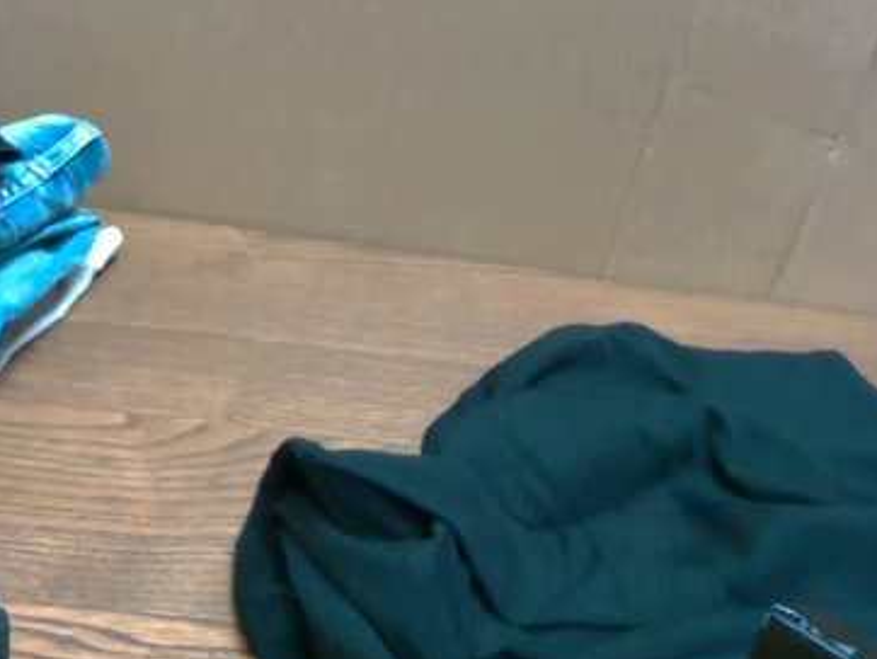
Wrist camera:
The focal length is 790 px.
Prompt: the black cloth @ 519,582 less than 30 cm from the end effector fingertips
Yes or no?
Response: yes

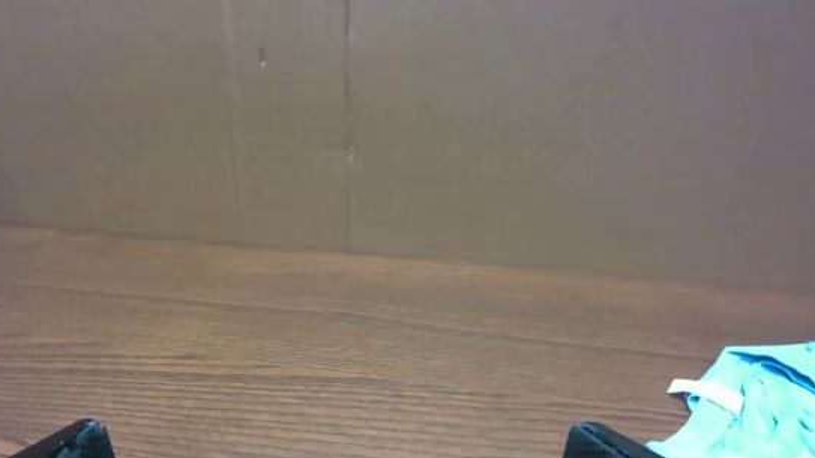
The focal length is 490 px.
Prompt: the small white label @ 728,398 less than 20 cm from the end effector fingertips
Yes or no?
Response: no

